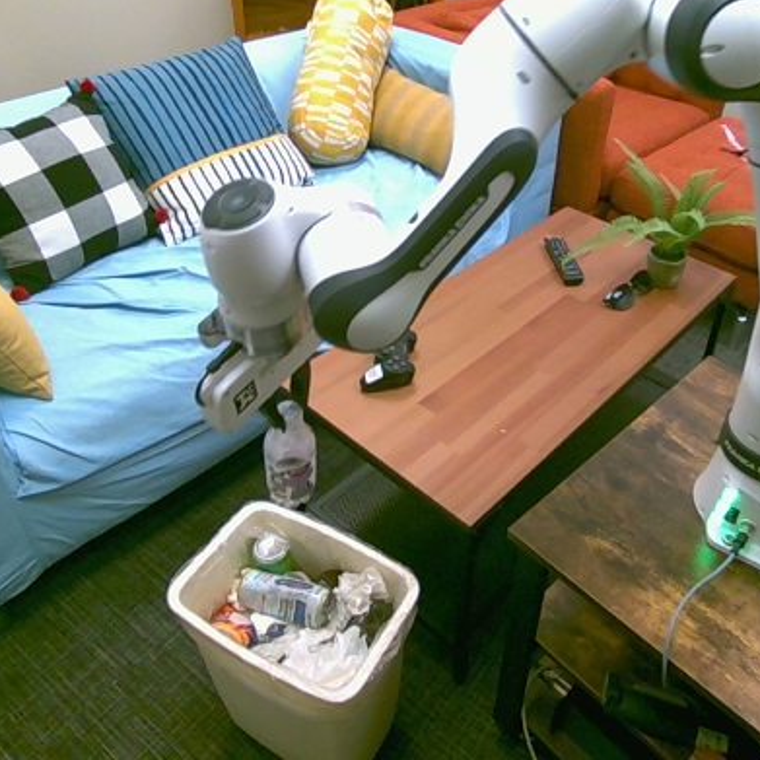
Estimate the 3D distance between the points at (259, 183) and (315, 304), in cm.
12.5
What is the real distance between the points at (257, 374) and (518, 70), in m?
0.413
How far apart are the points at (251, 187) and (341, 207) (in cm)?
8.4
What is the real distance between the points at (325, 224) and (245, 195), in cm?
7.7
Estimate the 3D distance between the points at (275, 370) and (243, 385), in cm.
4.4
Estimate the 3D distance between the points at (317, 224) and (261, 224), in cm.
6.3
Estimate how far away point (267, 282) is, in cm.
72.3
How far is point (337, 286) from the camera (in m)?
0.673
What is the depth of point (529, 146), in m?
0.652
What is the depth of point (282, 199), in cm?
70.1
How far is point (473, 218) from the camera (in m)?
0.664
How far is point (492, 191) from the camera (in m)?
0.656
